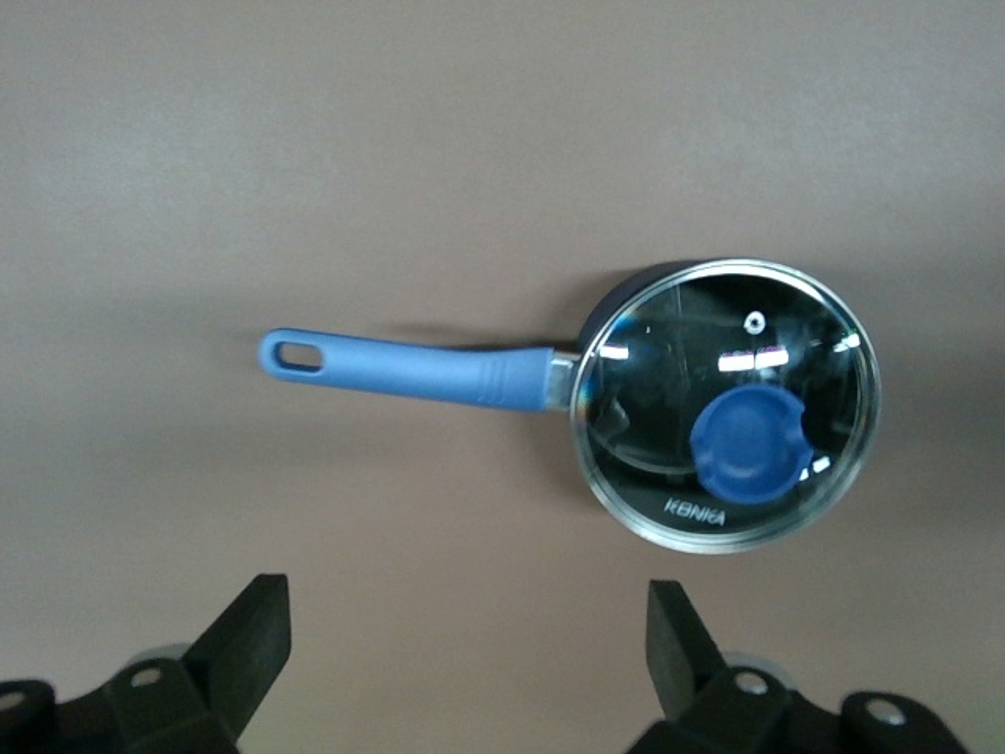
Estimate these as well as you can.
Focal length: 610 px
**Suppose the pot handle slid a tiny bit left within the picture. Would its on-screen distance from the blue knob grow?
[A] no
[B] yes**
B

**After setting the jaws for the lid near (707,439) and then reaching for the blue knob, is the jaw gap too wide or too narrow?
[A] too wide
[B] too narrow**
A

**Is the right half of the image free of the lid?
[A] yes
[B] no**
B

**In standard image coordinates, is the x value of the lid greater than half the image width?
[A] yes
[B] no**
A

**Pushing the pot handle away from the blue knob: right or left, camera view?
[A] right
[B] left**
B

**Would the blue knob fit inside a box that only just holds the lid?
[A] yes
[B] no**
A

